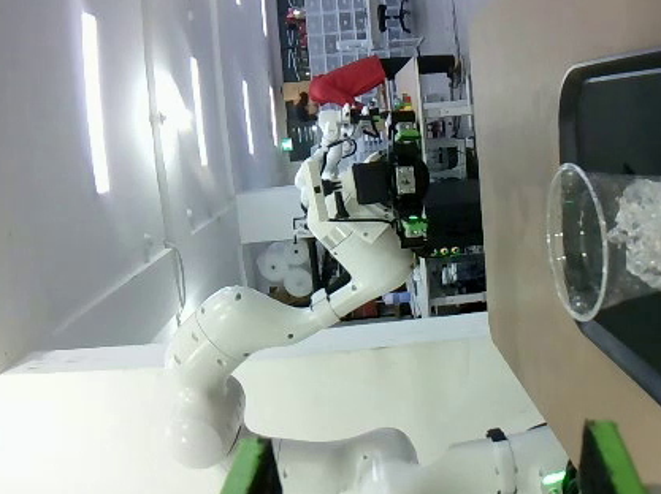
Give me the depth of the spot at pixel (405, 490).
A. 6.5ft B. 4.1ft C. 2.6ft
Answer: C
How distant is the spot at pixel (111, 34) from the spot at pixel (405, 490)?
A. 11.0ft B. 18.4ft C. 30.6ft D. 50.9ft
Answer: A
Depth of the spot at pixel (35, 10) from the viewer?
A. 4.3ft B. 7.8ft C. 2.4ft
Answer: B
